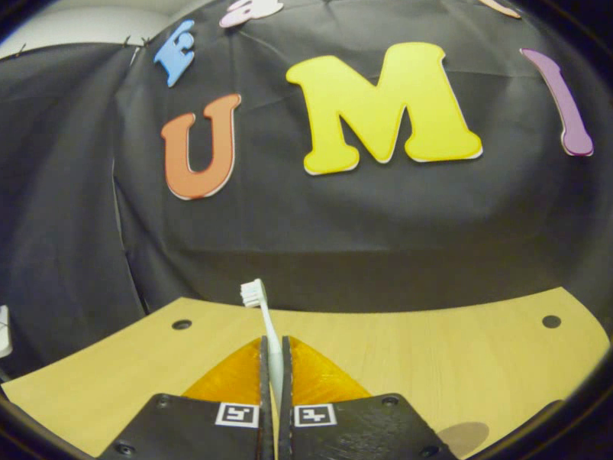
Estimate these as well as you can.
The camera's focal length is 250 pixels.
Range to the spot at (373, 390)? Approximately 11 inches.
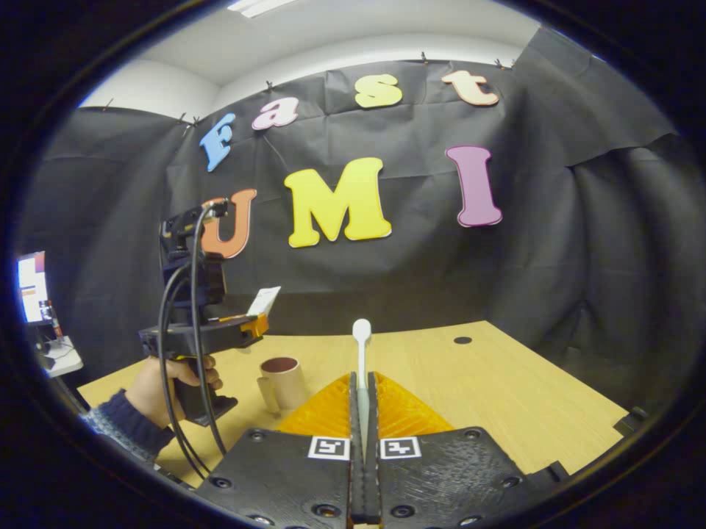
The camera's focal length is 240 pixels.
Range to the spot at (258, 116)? Approximately 36 inches.
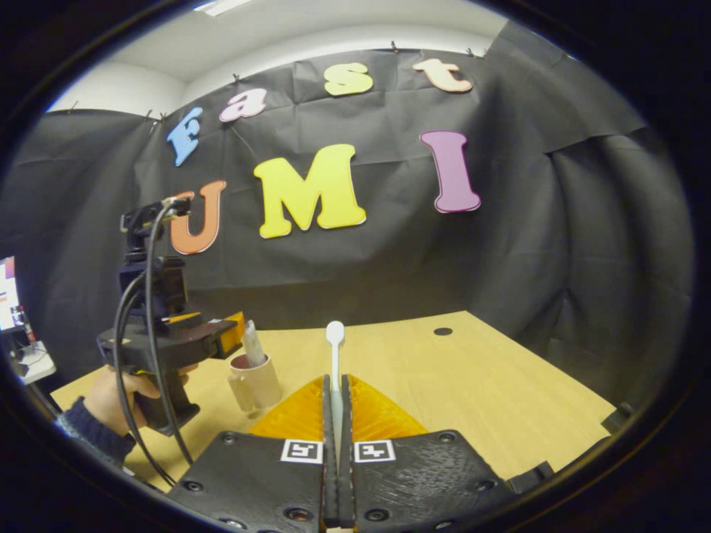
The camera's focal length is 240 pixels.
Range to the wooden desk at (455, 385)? Approximately 13 inches.
